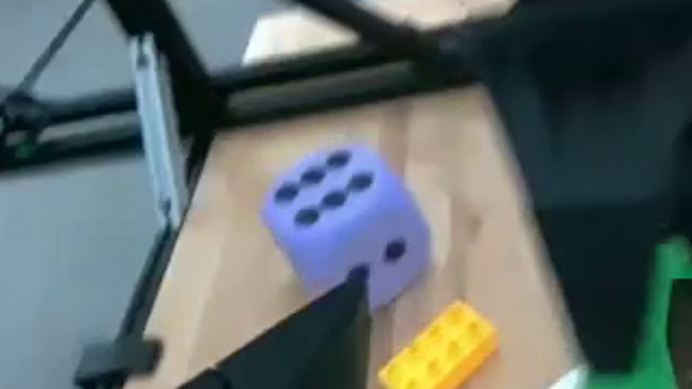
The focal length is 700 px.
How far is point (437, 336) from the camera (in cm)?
40.1
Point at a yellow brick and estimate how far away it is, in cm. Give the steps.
Pixel: (450, 349)
Opposite edges: (417, 334), (464, 382)
Apparent size = √((464 - 417)² + (382 - 334)²) = 67 px
Physical size ≈ 3.8 cm
Distance from the camera = focal length × physical size / apparent size = 700 × 3.8 / 67 = 39.7 cm
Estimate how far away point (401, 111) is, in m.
0.59
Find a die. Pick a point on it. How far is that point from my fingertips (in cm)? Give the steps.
Where the fingertips would meet: pixel (516, 308), depth ≈ 10.9 cm
Die: pixel (340, 212), depth ≈ 40.9 cm
Ahead = object depth - fingertip depth = 40.9 - 10.9 = 30.0 cm
Right of the fingertips ≈ -7.4 cm
Down from the fingertips ≈ -0.4 cm
Straight-line distance = √(ahead² + right² + down²) = √(30.0² + (-7.4)² + (-0.4)²) = 30.9 cm
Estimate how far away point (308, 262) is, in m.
0.41
